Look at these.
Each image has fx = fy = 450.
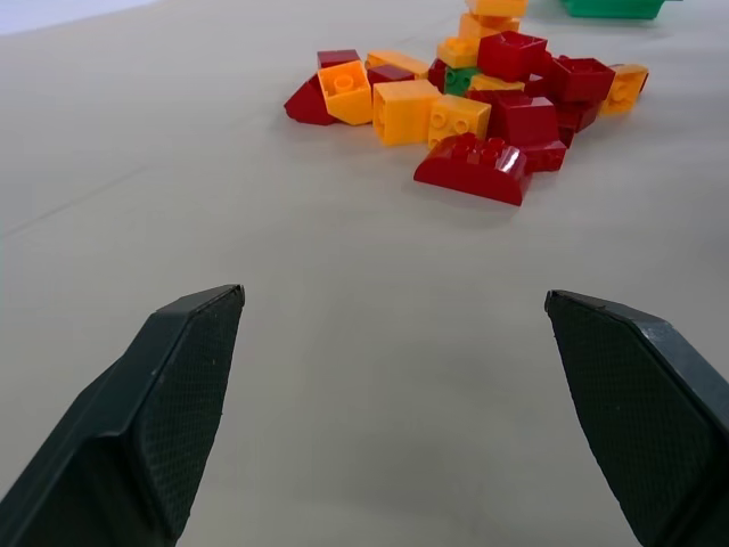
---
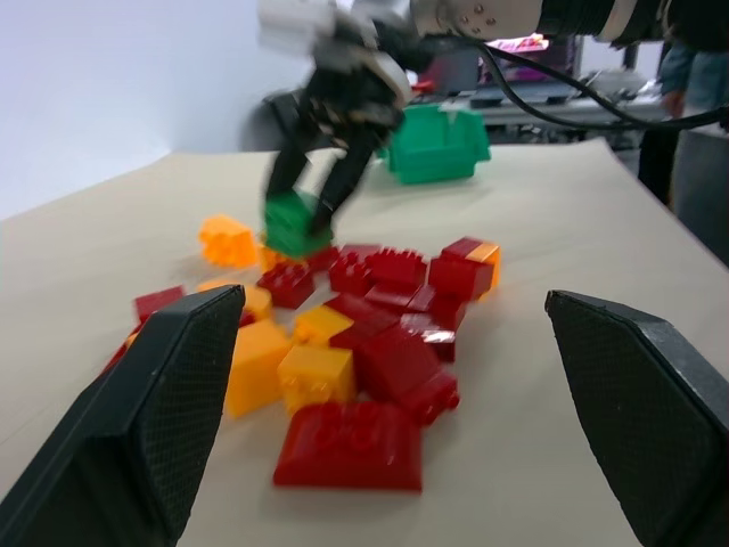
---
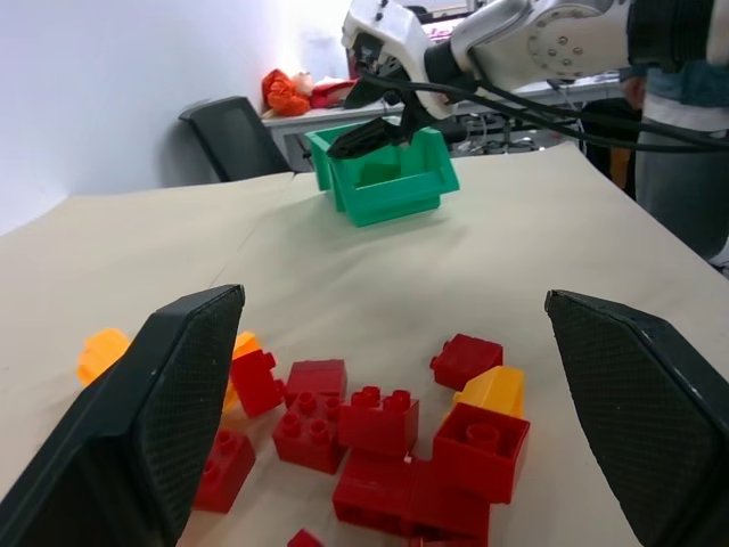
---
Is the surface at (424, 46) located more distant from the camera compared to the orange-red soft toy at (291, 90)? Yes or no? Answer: No
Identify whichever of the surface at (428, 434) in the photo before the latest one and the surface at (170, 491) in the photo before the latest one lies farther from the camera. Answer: The surface at (428, 434) in the photo before the latest one
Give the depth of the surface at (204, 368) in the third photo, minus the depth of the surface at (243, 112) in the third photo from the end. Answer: -24.7 centimeters
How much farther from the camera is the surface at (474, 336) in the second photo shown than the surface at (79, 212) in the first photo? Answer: 3.9 centimeters
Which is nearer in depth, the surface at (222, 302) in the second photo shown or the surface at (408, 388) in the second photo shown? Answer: The surface at (222, 302) in the second photo shown
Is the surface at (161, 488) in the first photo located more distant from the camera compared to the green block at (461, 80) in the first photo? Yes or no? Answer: No
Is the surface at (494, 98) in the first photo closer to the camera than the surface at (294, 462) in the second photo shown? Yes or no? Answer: No
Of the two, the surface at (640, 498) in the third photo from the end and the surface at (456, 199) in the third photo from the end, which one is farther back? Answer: The surface at (456, 199) in the third photo from the end
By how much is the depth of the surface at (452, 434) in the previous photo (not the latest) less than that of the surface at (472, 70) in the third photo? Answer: 13.4 centimeters
